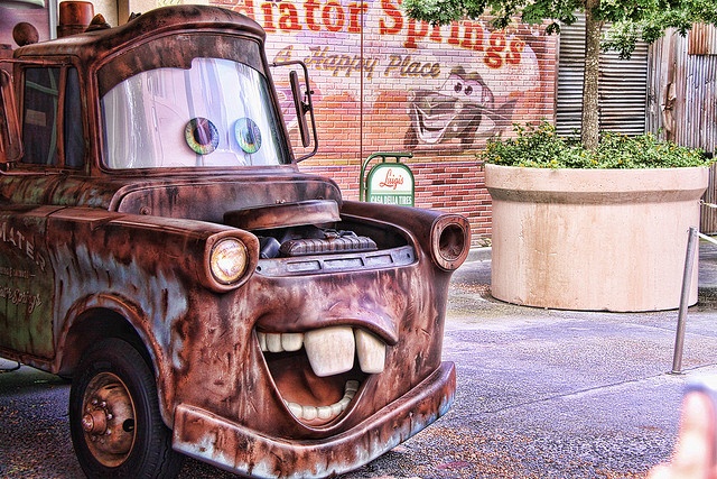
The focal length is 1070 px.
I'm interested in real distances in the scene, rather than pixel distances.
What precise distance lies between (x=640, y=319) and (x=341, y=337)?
528cm

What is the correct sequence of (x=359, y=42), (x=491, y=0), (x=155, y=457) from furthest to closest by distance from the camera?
(x=359, y=42) → (x=491, y=0) → (x=155, y=457)

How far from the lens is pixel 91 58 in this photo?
538cm

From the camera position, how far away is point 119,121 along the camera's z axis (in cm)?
535

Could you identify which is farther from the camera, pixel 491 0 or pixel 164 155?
pixel 491 0

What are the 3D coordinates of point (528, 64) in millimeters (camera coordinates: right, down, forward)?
(2164, -2228, 13586)

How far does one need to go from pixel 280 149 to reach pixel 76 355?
5.46 feet

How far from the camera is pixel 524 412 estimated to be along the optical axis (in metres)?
6.18

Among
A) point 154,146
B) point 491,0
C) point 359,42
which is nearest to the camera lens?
point 154,146

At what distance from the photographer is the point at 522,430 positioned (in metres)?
5.82

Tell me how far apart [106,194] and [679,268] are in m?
6.16

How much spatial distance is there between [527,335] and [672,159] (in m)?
2.78

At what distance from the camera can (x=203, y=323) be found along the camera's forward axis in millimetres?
4316

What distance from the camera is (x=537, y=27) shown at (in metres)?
13.5

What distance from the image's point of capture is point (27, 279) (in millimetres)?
5273

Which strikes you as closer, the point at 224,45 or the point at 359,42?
the point at 224,45

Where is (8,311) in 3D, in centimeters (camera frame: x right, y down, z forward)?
(-179, 37, 546)

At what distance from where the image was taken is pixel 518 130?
11070 millimetres

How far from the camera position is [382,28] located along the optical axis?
1228cm

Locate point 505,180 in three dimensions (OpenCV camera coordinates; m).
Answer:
(1.36, -0.55, 9.80)

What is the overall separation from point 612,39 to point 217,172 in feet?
27.2

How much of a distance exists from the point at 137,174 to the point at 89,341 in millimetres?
857

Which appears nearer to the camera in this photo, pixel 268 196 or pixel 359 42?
pixel 268 196
